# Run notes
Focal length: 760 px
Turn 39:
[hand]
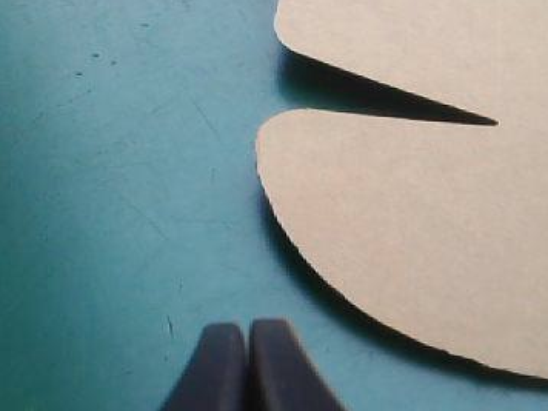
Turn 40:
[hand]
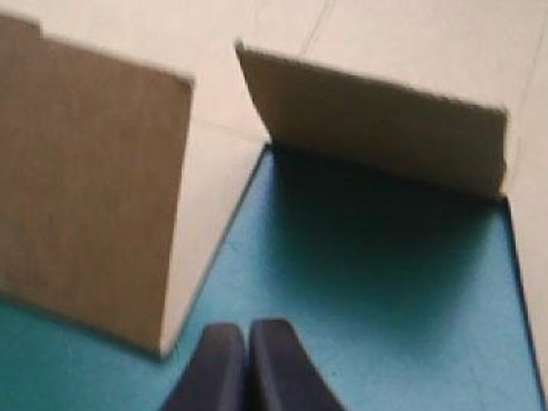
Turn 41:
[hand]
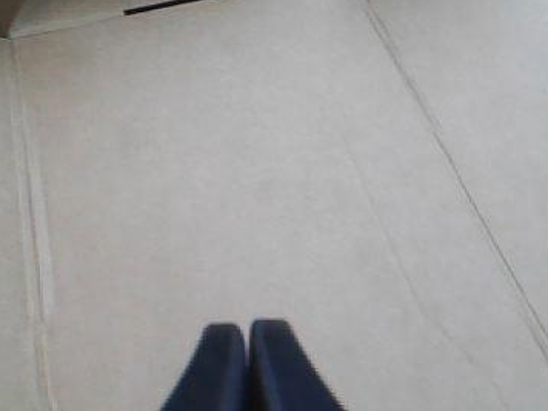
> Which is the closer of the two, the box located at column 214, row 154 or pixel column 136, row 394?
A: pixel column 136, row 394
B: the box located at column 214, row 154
A: pixel column 136, row 394
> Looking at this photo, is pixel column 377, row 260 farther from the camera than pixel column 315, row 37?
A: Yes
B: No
B: No
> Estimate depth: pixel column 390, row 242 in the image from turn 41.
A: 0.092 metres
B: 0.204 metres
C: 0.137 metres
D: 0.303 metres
D: 0.303 metres
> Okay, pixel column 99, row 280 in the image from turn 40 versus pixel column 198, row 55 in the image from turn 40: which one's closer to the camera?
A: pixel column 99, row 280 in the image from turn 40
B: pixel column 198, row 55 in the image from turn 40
A: pixel column 99, row 280 in the image from turn 40
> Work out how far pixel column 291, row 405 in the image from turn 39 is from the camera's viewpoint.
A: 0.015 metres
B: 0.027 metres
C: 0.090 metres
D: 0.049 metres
C: 0.090 metres
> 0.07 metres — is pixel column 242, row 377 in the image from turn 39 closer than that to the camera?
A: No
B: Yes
A: No
